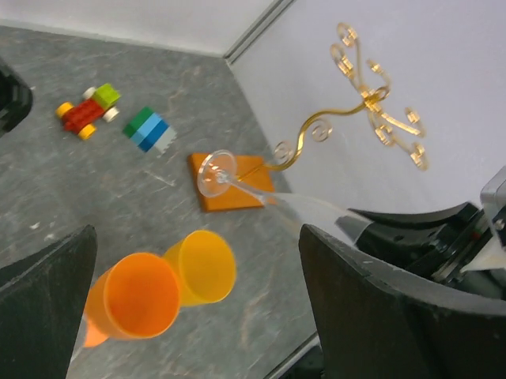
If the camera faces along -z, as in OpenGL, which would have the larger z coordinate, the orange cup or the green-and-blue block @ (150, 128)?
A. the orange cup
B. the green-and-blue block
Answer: A
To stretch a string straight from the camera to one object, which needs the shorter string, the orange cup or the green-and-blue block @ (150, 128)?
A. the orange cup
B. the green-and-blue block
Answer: A
